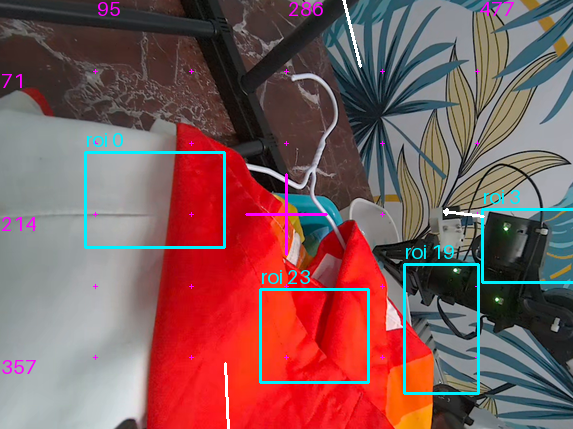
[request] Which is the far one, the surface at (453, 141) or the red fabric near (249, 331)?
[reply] The surface at (453, 141).
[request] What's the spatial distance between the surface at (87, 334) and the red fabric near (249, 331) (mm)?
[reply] 76 mm.
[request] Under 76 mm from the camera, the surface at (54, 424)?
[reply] No.
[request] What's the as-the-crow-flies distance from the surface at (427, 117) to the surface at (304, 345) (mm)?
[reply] 646 mm.
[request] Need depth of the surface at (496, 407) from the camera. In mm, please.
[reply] 712 mm.
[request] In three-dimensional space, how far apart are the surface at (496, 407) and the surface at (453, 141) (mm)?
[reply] 566 mm.
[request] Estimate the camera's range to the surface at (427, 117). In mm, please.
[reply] 718 mm.
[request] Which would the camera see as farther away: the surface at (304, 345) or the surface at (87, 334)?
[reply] The surface at (304, 345).
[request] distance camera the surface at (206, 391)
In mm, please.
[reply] 157 mm.
